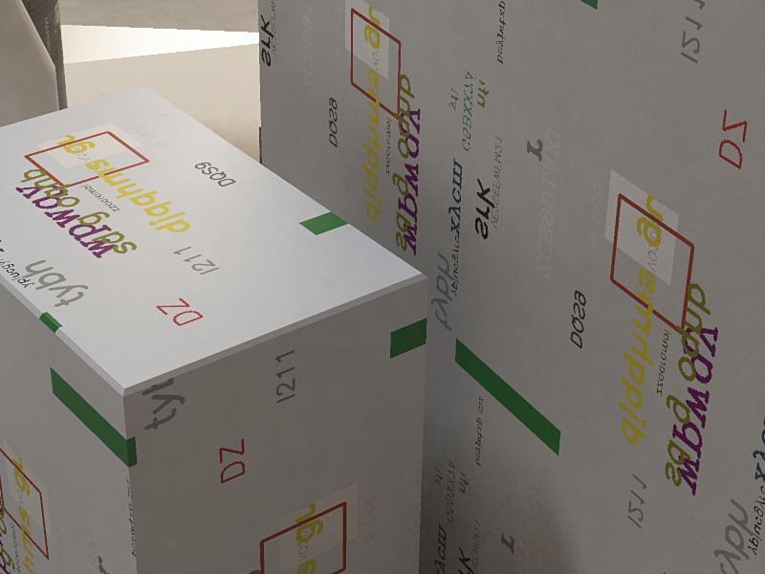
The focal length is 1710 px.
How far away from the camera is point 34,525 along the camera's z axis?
32.1 centimetres

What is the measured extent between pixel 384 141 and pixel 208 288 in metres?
0.056

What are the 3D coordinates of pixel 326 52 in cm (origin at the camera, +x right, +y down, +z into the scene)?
(-1.1, -4.7, 34.3)

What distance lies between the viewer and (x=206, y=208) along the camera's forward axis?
0.317 m

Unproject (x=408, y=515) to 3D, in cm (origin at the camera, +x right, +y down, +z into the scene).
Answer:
(0.5, 4.3, 32.4)

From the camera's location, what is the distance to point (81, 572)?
1.010 ft

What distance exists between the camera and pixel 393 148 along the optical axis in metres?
0.329

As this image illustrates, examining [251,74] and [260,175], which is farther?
[251,74]

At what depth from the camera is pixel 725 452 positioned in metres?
0.260

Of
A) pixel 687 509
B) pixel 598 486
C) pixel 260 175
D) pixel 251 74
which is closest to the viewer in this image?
pixel 687 509

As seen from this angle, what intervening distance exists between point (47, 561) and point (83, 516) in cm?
2.8

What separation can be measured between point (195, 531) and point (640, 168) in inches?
3.82

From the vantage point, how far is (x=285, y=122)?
14.52 inches

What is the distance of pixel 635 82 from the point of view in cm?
25.6

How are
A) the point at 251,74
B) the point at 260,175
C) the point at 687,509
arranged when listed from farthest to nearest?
the point at 251,74 → the point at 260,175 → the point at 687,509

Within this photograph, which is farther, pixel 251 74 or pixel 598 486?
pixel 251 74

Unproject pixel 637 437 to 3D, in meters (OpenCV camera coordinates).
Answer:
(0.042, 0.025, 0.280)

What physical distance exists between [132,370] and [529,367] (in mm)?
74

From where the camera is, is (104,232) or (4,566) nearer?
(104,232)

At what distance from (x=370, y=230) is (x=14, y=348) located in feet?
0.265

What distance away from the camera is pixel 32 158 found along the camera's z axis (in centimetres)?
33.3

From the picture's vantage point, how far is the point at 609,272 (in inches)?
10.82
